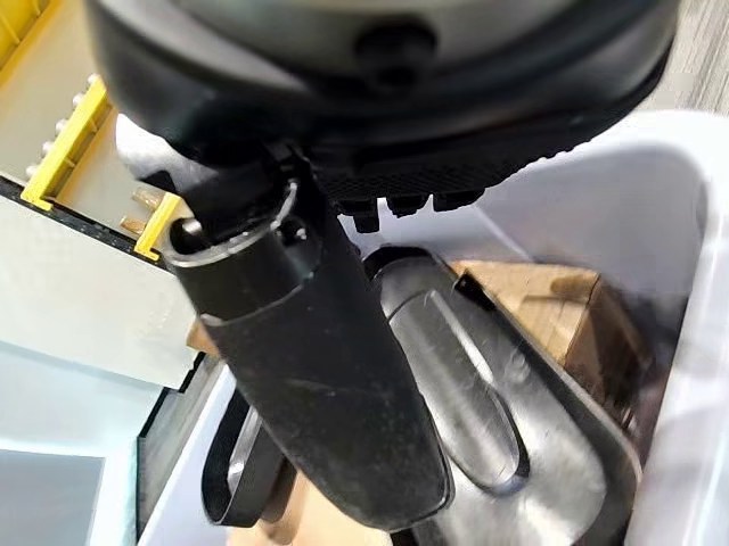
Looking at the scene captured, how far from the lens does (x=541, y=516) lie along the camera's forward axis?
6.56 inches

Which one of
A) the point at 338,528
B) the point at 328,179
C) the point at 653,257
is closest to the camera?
the point at 328,179

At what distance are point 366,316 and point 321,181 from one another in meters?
0.03

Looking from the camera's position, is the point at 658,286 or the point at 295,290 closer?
the point at 295,290

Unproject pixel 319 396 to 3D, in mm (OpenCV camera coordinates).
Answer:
(-9, 22, 68)

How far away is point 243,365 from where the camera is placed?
0.208 feet

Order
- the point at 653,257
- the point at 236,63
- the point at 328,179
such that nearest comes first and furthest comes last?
the point at 236,63 < the point at 328,179 < the point at 653,257

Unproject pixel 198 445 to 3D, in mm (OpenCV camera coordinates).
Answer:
(-175, 170, 365)

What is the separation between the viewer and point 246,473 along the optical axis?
0.28 m

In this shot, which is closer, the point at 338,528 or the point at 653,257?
the point at 653,257

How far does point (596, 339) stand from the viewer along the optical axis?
0.20m

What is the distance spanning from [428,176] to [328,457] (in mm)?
62

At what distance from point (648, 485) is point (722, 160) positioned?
0.10m

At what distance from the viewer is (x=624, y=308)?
0.20 metres

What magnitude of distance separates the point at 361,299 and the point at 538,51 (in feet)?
0.15

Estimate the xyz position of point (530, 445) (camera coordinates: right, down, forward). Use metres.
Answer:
(0.088, 0.085, 0.183)

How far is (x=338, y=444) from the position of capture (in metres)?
0.07

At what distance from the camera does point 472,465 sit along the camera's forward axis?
7.70 inches

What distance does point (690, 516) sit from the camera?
7.6cm

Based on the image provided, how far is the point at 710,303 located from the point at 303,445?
10.8 cm

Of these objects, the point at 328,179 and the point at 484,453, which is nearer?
the point at 328,179

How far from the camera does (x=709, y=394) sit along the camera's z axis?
82 millimetres
